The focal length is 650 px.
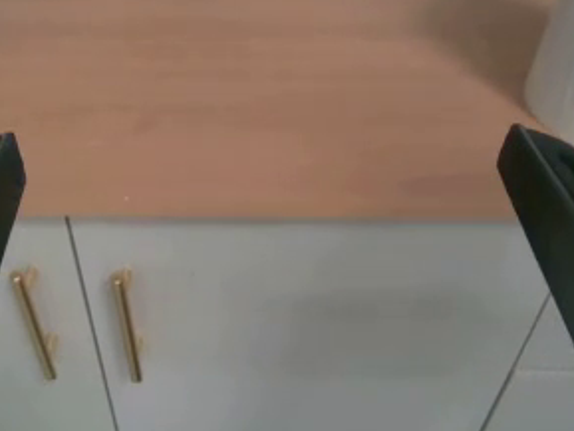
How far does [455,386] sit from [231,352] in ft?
0.78

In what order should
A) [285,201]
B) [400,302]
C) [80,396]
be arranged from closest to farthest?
[285,201] < [400,302] < [80,396]

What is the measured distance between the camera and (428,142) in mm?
521

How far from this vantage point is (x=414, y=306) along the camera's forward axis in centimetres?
57.8

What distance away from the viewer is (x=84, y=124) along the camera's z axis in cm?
51.5

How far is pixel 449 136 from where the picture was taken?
529 millimetres

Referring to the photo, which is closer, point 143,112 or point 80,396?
point 143,112

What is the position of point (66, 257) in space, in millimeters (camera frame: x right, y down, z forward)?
(-175, 33, 499)

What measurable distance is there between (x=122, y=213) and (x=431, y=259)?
0.805 feet

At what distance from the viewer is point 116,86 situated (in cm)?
55.7

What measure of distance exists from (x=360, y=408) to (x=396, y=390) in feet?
0.17

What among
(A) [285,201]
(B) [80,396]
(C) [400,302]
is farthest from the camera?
(B) [80,396]

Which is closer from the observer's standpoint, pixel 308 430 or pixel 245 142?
pixel 245 142

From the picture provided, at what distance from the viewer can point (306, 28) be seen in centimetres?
65.2

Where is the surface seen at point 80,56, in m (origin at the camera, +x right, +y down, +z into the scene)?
(-0.196, -0.151, 0.590)

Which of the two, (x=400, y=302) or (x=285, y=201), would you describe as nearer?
(x=285, y=201)

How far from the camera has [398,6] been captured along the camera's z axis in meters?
0.69

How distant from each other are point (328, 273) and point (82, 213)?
0.20m

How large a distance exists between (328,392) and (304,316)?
0.14 m

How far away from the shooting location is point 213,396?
27.04 inches

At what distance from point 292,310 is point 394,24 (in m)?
0.31

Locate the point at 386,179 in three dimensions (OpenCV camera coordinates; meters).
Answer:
(0.071, -0.027, 0.487)

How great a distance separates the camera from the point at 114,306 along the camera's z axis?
1.821 feet
